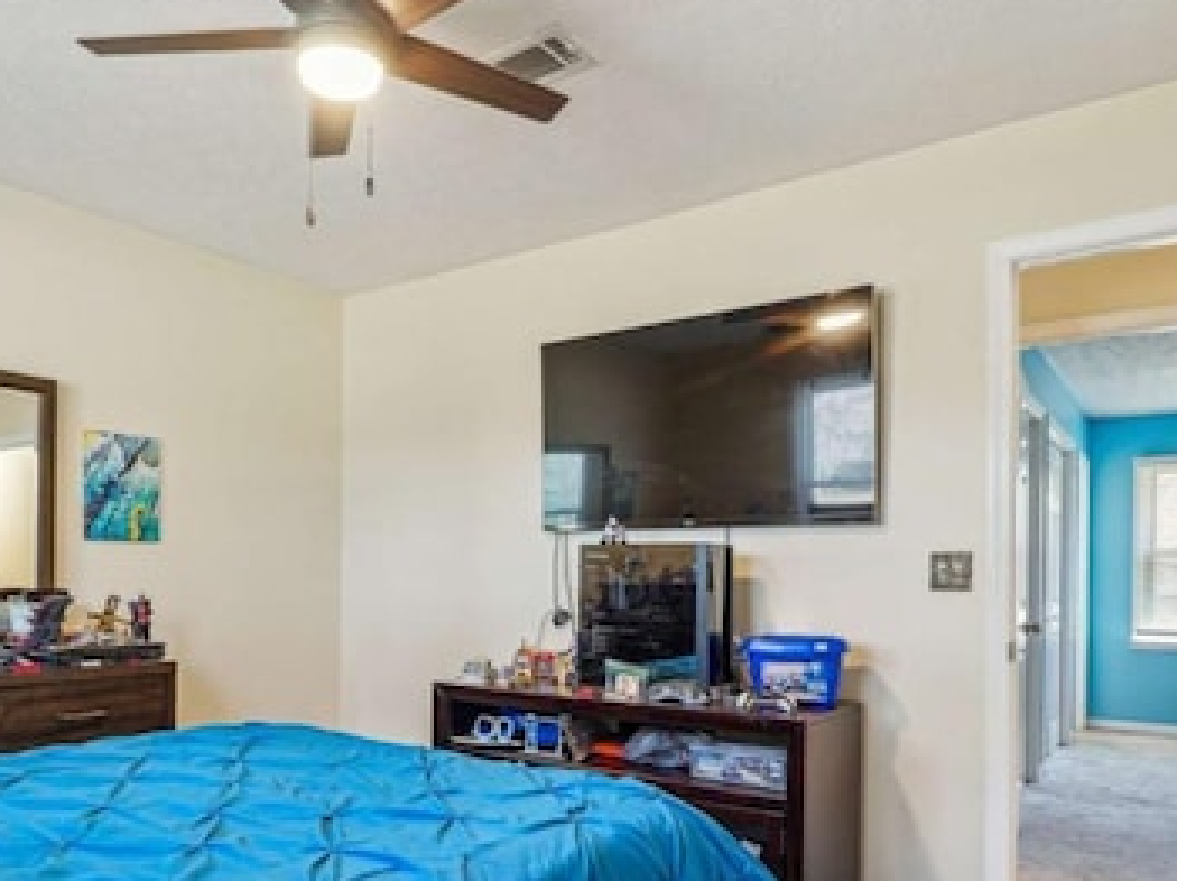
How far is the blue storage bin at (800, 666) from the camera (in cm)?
308.6
